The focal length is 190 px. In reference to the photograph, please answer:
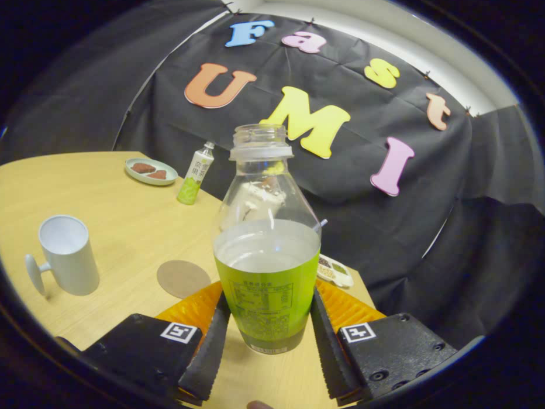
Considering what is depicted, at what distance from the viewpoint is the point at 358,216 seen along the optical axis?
74.2 centimetres

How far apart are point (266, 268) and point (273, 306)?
0.102ft

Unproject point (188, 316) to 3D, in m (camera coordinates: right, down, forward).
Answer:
(-0.047, 0.072, 0.079)

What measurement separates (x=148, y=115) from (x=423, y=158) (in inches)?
53.66

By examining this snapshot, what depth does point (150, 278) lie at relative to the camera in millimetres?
237

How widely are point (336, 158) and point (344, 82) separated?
0.447 meters

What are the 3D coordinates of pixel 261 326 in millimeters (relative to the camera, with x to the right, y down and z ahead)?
(-7, 91, 98)

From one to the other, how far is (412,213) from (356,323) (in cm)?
84.7

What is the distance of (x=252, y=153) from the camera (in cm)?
9.2

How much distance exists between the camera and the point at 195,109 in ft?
2.284

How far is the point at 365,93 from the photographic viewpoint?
646 millimetres

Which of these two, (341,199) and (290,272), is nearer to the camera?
(290,272)

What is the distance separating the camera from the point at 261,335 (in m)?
0.103

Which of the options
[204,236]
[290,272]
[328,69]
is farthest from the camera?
[328,69]

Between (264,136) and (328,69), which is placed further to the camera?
(328,69)

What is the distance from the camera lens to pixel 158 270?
26.5cm

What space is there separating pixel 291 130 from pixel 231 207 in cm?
71.9

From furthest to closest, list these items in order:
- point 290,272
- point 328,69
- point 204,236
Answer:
point 328,69 > point 204,236 > point 290,272

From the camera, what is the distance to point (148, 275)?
0.241m

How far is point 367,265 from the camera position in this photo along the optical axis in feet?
2.459

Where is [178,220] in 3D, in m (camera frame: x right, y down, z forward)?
(-0.250, 0.049, 0.456)

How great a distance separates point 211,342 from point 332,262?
60.7 cm

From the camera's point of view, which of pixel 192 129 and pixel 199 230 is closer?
pixel 199 230
